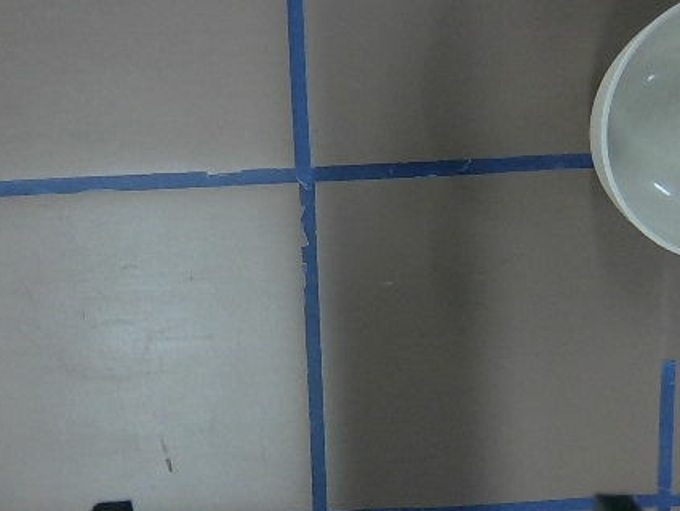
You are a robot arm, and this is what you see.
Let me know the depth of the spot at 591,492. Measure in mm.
That's 526 mm.
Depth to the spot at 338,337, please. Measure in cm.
The camera is 49.4 cm from the spot at 338,337.
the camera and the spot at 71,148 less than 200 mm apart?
no
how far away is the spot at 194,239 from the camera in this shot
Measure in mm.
The spot at 194,239 sits about 476 mm away.
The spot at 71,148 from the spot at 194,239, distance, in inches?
Approximately 3.8 in.
